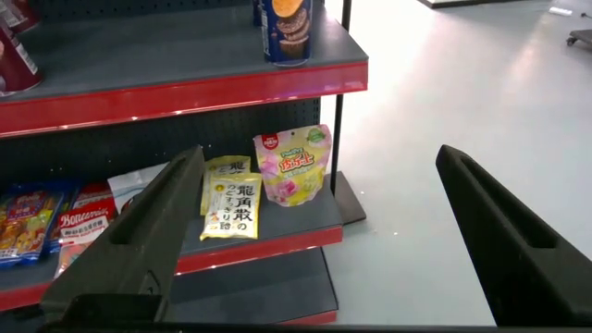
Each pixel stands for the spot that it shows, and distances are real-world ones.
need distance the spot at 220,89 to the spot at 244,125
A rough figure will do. roughly 44 centimeters
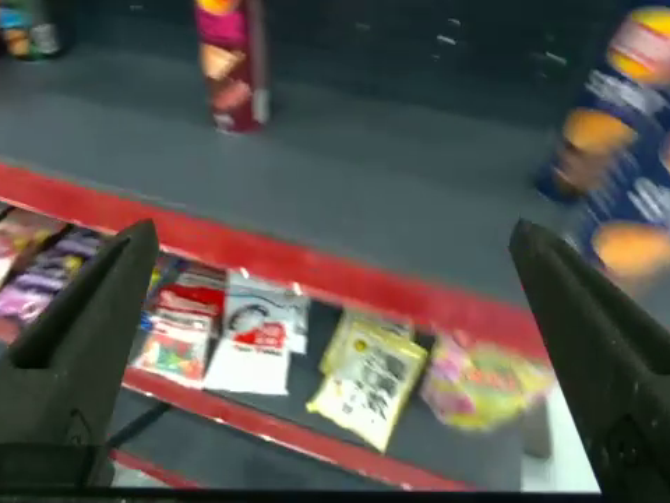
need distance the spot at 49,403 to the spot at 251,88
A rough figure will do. roughly 47 centimeters
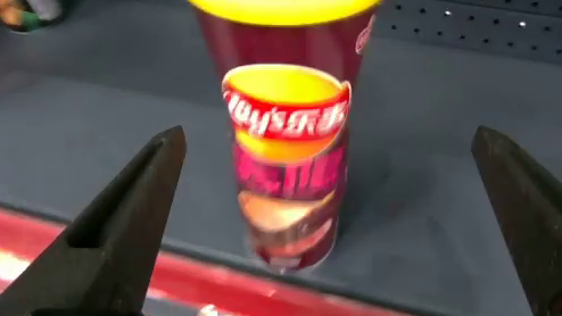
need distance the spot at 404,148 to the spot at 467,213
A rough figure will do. roughly 7 centimeters
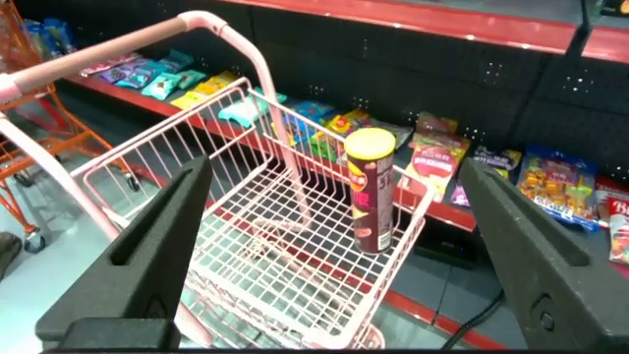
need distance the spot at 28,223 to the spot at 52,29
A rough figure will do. roughly 86 centimeters
